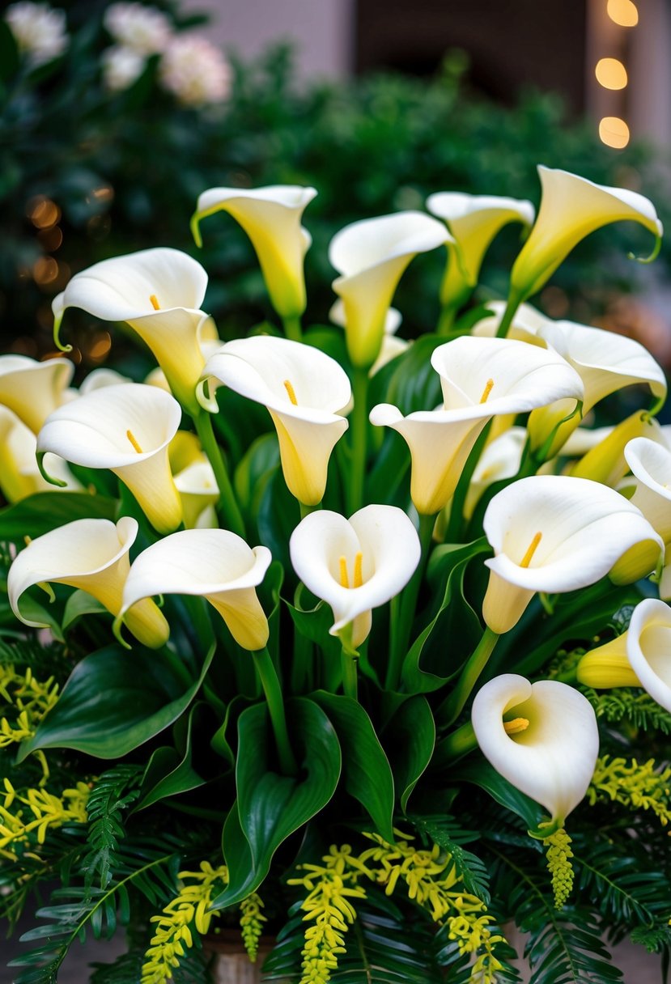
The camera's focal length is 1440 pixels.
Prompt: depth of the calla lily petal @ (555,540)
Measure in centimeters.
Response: 89.9cm

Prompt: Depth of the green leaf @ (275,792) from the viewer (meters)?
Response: 0.972m

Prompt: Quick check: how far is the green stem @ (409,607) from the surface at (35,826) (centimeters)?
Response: 29.3cm

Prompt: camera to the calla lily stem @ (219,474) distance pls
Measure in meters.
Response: 1.037m

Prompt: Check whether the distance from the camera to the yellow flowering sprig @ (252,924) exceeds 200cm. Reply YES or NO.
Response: NO

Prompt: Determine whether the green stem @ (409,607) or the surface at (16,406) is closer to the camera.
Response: The green stem @ (409,607)

